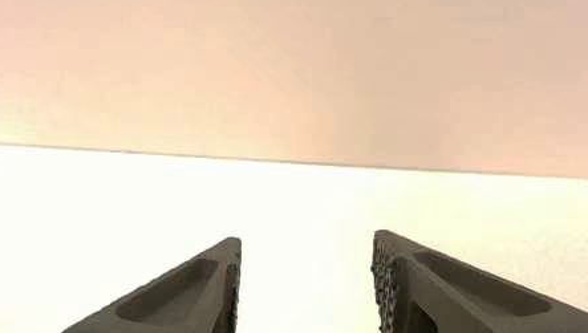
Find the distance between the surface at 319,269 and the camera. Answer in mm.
It's roughly 493 millimeters from the lens.
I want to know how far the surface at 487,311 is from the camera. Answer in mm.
92 millimeters from the camera.
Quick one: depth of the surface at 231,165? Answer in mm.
Its depth is about 582 millimeters.
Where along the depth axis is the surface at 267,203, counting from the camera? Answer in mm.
Close to 545 millimeters.
